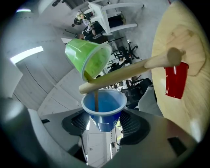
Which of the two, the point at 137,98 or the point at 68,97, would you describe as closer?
the point at 137,98

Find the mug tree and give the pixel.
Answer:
[131,70]

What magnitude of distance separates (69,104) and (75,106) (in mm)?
325

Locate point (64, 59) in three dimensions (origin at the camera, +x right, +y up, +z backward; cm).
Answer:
(-207.3, 128.8, -203.5)

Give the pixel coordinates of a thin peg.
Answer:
(96, 100)

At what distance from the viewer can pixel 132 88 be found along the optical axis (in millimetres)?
1260

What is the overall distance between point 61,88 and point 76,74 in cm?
130.4

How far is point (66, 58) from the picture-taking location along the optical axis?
2.179 metres

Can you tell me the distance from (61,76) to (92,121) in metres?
2.854

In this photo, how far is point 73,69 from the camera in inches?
91.98

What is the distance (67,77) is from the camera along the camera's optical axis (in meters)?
2.081

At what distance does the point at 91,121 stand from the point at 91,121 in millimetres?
69

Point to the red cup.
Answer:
(175,80)

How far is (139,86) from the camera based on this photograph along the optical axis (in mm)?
1156

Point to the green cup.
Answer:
[86,55]

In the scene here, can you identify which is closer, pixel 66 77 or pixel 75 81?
pixel 66 77

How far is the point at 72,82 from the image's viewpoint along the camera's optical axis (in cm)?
226.8

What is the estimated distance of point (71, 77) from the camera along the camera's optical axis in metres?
2.305

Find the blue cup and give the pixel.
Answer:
(104, 106)

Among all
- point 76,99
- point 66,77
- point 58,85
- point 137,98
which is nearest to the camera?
point 137,98

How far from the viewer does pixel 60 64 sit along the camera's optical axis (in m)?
1.774

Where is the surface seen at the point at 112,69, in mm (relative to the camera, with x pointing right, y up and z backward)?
(353, 574, -1905)
